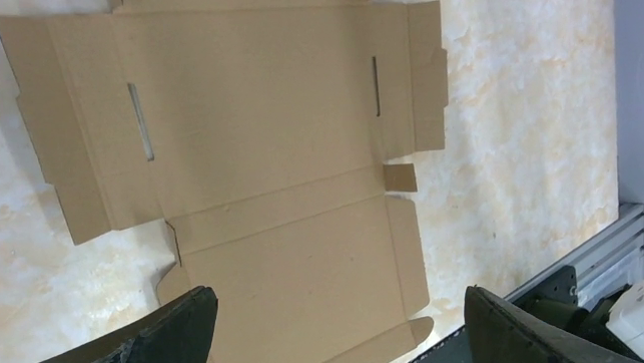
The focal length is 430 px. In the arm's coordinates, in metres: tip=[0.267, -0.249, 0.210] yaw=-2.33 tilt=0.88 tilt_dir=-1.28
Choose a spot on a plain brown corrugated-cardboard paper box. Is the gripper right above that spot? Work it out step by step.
Plain brown corrugated-cardboard paper box: at (220, 119)
Spot straight below the gripper: (197, 234)
Gap right in the picture ~ 0.018 m
Gap up in the picture ~ 0.084 m
Picture right, in the arm's axes = (cos(yaw), sin(yaw)) = (cos(-2.33), sin(-2.33)) = (-0.688, -0.725)
Picture up, in the arm's axes = (-sin(yaw), cos(yaw)) = (0.725, -0.688)
Move = gap right * picture right + gap up * picture up = 0.018 * (-0.688, -0.725) + 0.084 * (0.725, -0.688) = (0.049, -0.071) m
Target = tip + move = (0.267, -0.249) + (0.049, -0.071) = (0.316, -0.320) m
Distance to move = sqrt(0.049**2 + (-0.071)**2) = 0.086 m
Lined up (within 0.02 m)? 0.086 >= 0.02, so no
